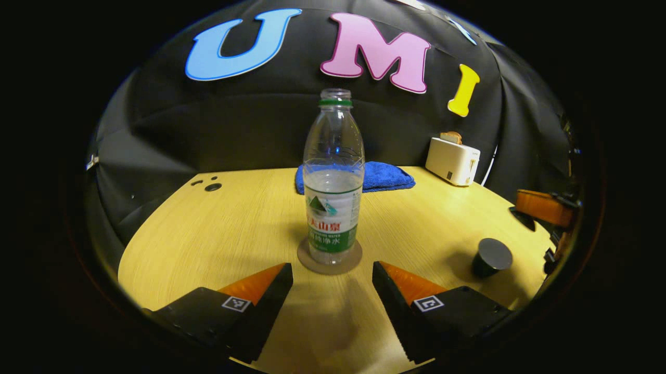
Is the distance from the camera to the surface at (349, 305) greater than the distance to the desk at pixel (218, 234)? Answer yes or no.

no

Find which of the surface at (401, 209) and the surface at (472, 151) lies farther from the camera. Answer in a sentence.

Of the surface at (401, 209) and the surface at (472, 151), the one sitting further away is the surface at (472, 151).

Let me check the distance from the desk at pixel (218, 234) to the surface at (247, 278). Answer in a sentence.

Between the desk at pixel (218, 234) and the surface at (247, 278), the distance is 20.5 centimetres.

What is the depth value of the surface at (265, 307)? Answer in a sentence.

The surface at (265, 307) has a depth from the camera of 7.1 centimetres.

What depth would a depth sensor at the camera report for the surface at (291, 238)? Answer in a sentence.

The surface at (291, 238) lies at roughly 26.6 centimetres from the camera.

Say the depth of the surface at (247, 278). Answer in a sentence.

The distance between the lens and the surface at (247, 278) is 10.1 centimetres.

